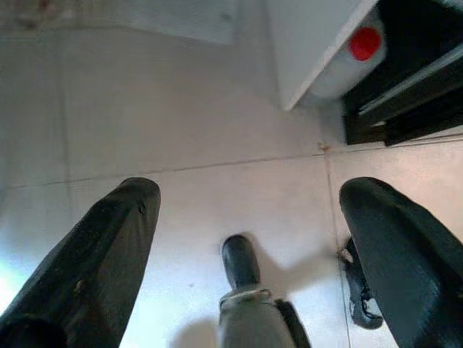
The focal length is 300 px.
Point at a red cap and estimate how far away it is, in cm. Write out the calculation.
Position in the image: (365, 43)
Opposite edges: (353, 55), (377, 31)
Size in pixels = √((377 - 353)² + (55 - 31)²) = 34 px
Real size ≈ 4.9 cm
Depth = focal length × real size / size in pixels = 300 × 4.9 / 34 = 43.2 cm
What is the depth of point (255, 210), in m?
0.63
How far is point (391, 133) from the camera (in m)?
0.58
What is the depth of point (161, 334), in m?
0.60
